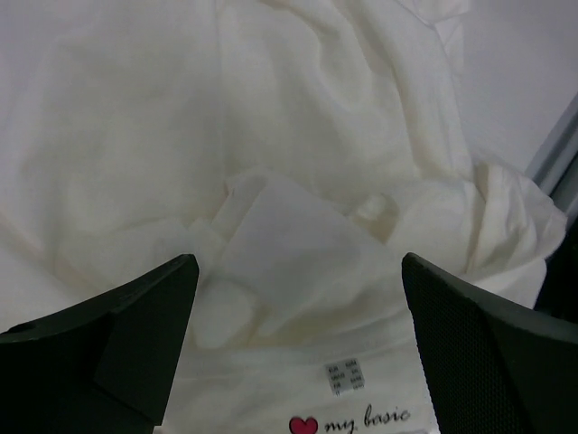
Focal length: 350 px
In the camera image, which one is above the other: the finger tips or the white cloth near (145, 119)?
the white cloth near (145, 119)
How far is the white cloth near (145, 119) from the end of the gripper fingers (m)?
0.093 m
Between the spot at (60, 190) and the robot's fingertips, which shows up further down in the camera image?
the robot's fingertips
